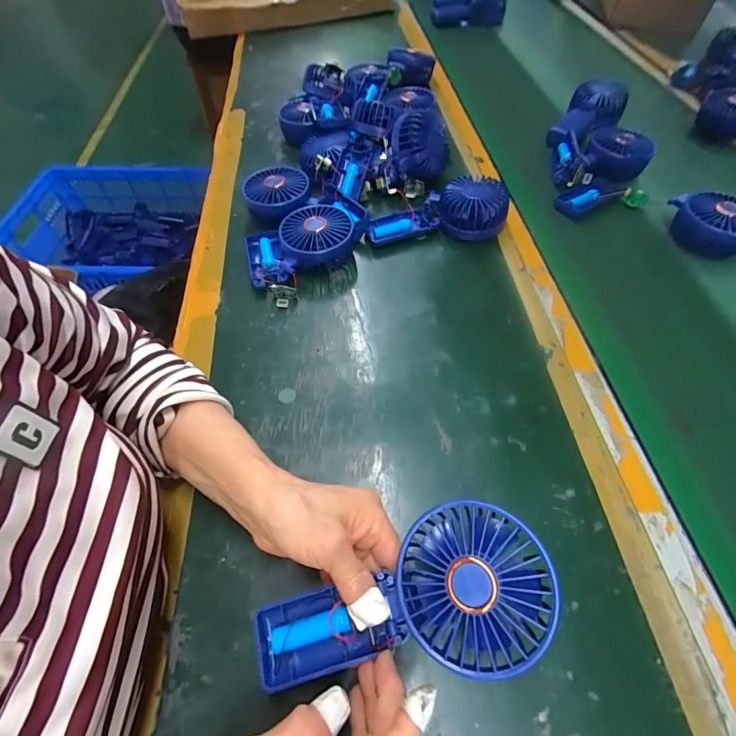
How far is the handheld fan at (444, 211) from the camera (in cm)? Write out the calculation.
Edge pixels: (367, 223), (506, 216)
Actual span ≈ 17.6 cm
Span in pixels = √((506 − 367)² + (223 − 216)²) = 139 px
Focal length ≈ 380 px
Distance = focal length × actual span / span in pixels = 380 × 17.6 / 139 = 48.1 cm
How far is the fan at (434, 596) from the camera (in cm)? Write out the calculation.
Edge pixels: (254, 618), (559, 599)
Actual span ≈ 18.3 cm
Span in pixels = √((559 − 254)² + (618 − 599)²) = 306 px
Distance = focal length × actual span / span in pixels = 380 × 18.3 / 306 = 22.7 cm
